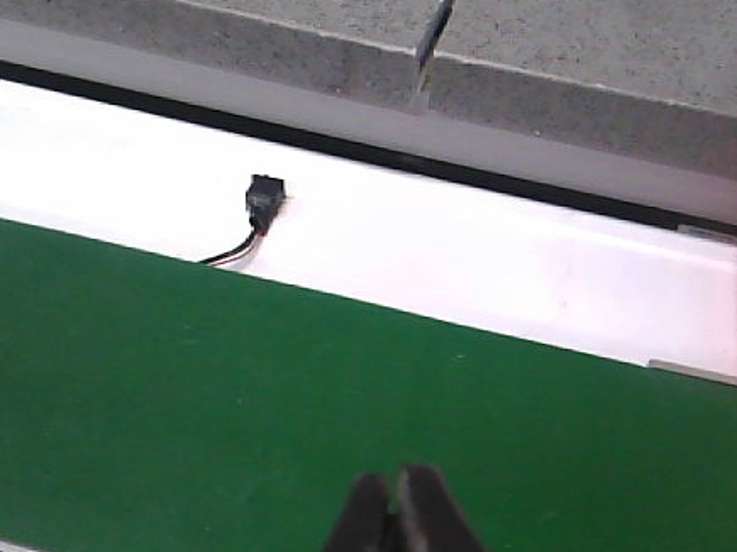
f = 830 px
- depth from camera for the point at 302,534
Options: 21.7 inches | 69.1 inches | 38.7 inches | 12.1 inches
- 12.1 inches
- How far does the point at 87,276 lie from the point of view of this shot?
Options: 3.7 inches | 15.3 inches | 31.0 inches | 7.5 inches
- 15.3 inches
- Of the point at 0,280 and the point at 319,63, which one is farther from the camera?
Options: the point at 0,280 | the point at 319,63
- the point at 319,63
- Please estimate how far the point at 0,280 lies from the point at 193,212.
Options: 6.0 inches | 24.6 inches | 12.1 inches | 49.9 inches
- 6.0 inches
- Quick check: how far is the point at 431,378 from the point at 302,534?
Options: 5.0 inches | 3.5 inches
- 3.5 inches
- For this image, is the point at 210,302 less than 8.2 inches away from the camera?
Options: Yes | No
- No
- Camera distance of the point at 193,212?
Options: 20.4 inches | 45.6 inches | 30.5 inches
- 20.4 inches
